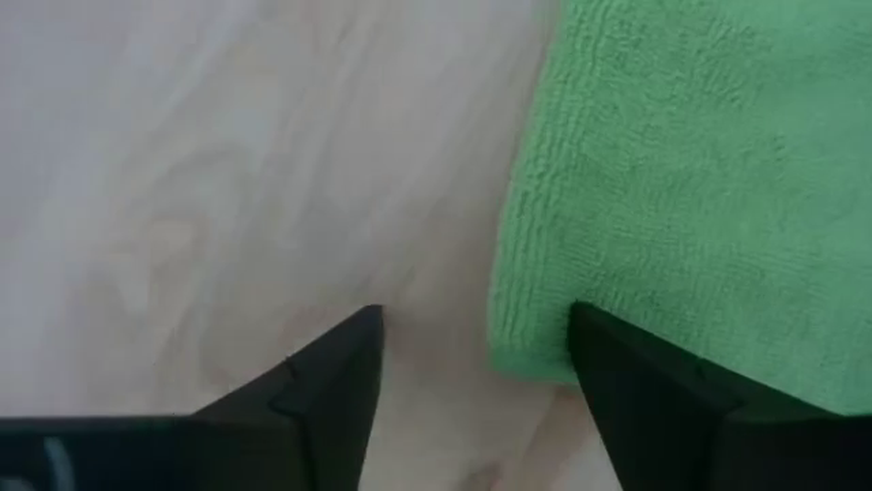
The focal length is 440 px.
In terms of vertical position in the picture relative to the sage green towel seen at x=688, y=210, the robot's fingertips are further down.
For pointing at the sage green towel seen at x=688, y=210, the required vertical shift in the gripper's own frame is up.
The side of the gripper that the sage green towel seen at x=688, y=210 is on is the right.
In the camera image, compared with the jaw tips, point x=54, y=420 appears lower.
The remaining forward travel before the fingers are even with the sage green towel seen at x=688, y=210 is 0.9 centimeters.
